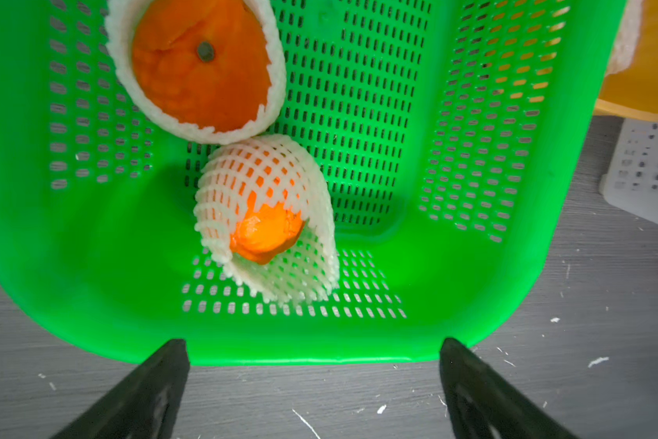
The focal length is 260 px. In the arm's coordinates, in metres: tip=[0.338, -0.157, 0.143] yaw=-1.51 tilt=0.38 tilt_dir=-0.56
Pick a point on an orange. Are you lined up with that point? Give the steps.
Orange: at (210, 88)
Spot straight below the gripper: (285, 289)
Error right in the image ≈ -0.034 m
Error up in the image ≈ 0.098 m
Image right, in the arm's axes = (cos(yaw), sin(yaw)) = (cos(-1.51), sin(-1.51)) = (0.061, -0.998)
Image up, in the arm's axes = (-sin(yaw), cos(yaw)) = (0.998, 0.061)
Move = error right × image right + error up × image up = -0.034 × (0.061, -0.998) + 0.098 × (0.998, 0.061) = (0.096, 0.040) m
Target = tip + move = (0.338, -0.157) + (0.096, 0.040) = (0.434, -0.117) m
Length of the move = √(0.096² + 0.040²) = 0.104 m
Lined up (within 0.02 m)? 0.104 ≥ 0.02, so no
